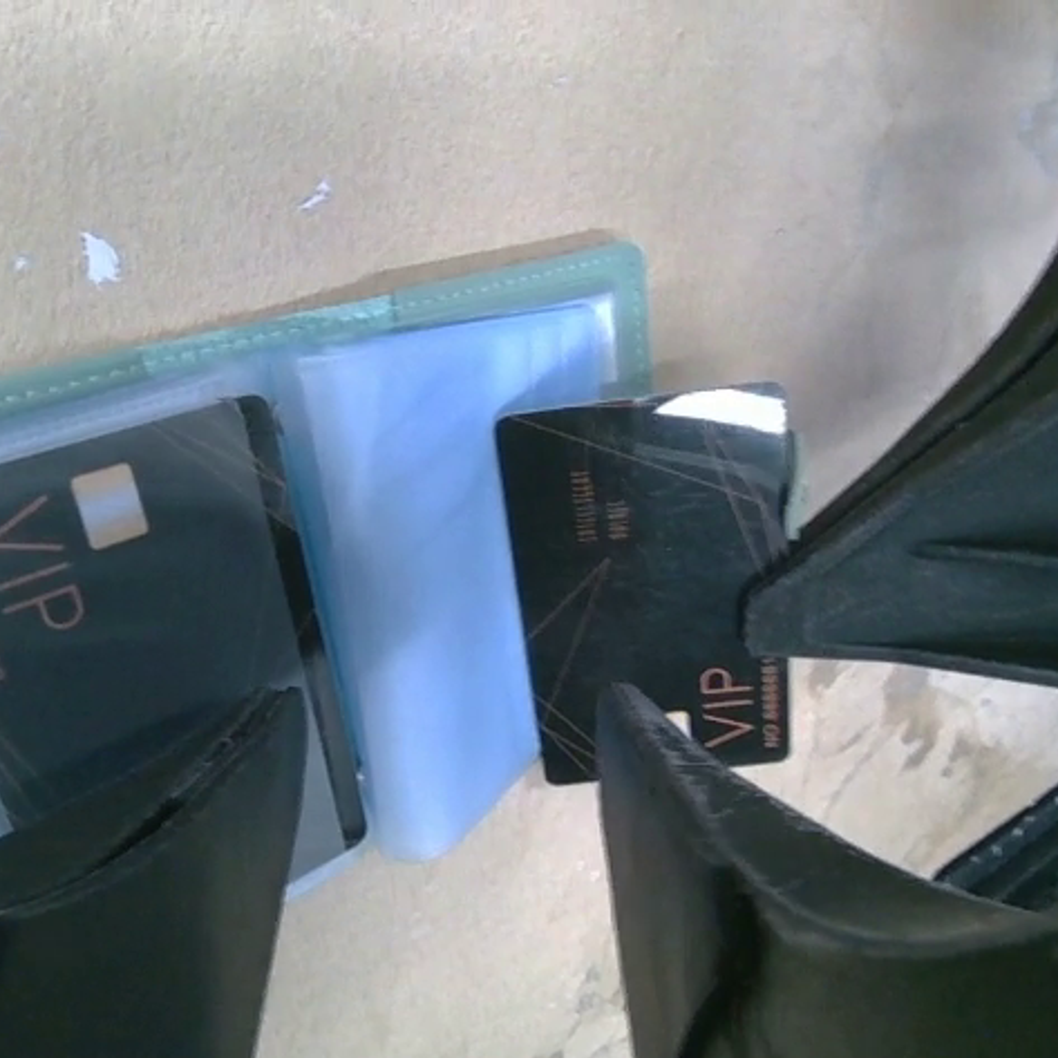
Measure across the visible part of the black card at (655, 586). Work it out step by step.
Real size ≈ 4.7 cm
Edge pixels: (521, 603), (759, 573)
Size in the image = √((759 − 521)² + (603 − 573)²) = 240 px
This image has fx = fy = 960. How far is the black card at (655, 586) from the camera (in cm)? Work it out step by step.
Depth = focal length × real size ÷ size in the image = 960 × 4.7 ÷ 240 = 18.8 cm
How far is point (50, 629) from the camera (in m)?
0.136
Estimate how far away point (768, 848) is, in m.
0.083
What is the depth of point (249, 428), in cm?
14.7
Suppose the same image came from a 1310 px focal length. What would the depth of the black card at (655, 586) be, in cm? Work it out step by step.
Depth = focal length × real size ÷ size in the image = 1310 × 4.7 ÷ 240 = 25.7 cm
